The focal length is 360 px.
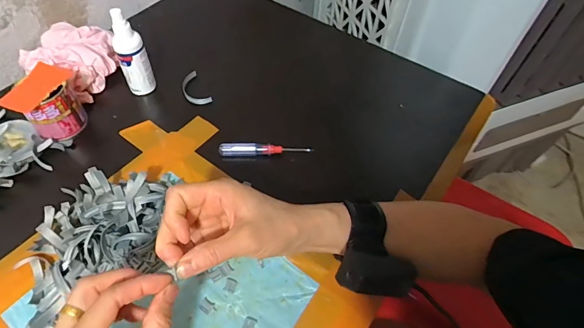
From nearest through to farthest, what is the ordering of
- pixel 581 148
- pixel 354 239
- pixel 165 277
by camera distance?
pixel 165 277 → pixel 354 239 → pixel 581 148

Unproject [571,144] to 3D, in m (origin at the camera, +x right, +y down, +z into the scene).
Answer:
(1.018, -0.075, 1.406)

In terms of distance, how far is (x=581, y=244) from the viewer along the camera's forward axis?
1202mm

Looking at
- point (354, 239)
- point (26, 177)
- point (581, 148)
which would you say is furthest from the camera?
point (581, 148)

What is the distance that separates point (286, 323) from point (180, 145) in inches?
10.22

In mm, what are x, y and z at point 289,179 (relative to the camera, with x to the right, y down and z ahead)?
(-4, 20, 486)

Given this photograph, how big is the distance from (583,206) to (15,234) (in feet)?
4.890

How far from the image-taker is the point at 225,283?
1.243 feet

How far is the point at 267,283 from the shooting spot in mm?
384

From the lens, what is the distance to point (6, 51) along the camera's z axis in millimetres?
500

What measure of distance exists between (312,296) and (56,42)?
1.660 ft

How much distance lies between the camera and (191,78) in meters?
0.550

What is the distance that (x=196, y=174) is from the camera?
17.81 inches

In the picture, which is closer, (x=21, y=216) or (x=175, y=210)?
(x=175, y=210)

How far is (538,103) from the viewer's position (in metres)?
0.847

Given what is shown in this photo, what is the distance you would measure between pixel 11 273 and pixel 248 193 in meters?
0.279

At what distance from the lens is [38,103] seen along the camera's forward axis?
0.415 m

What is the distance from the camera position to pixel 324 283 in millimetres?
385

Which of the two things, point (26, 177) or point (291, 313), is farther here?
point (26, 177)

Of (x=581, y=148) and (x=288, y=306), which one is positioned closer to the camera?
(x=288, y=306)

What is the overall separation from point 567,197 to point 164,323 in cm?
136.9

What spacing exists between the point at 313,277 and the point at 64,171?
1.114 ft

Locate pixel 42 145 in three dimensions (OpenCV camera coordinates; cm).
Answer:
(-32.7, -2.3, 45.1)
